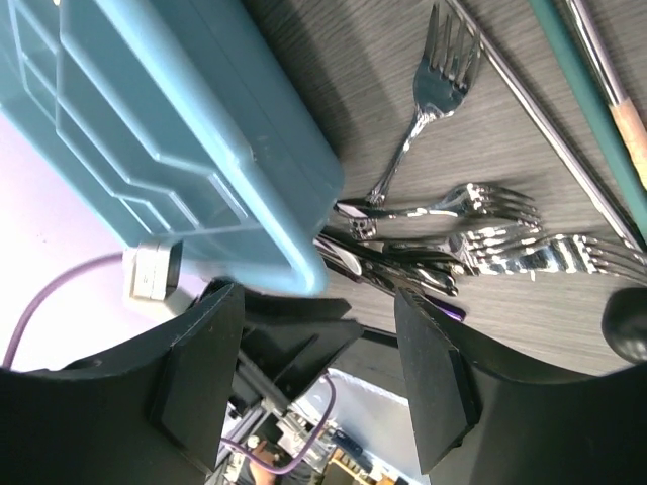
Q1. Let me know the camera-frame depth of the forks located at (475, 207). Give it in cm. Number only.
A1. 22.1

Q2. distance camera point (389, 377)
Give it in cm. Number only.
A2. 48.2

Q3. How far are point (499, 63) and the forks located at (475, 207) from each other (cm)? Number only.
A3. 8.3

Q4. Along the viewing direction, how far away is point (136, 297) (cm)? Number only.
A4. 28.3

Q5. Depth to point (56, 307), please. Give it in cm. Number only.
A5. 72.5

